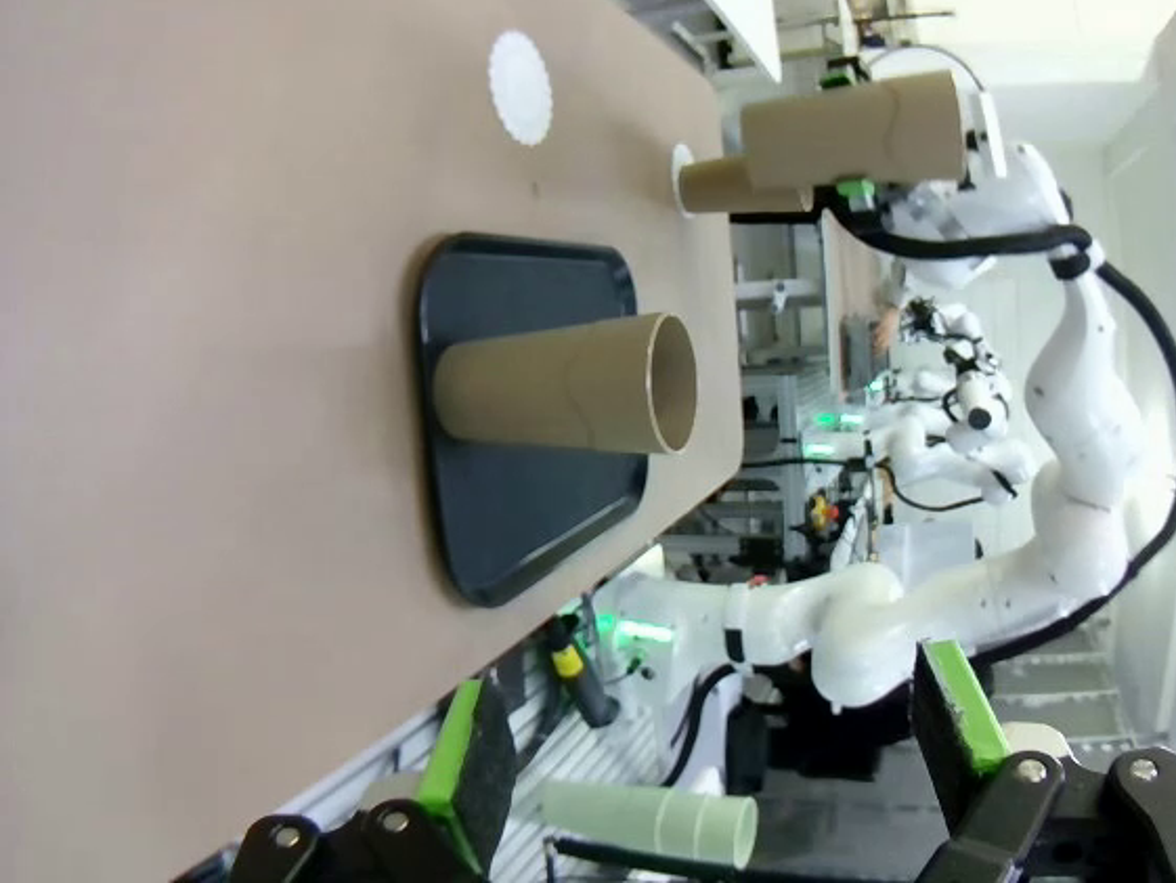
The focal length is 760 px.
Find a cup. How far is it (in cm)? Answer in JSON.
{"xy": [608, 384], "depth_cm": 42.2}
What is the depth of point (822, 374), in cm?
288.0
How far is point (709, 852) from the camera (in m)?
0.795
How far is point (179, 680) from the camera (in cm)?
29.0
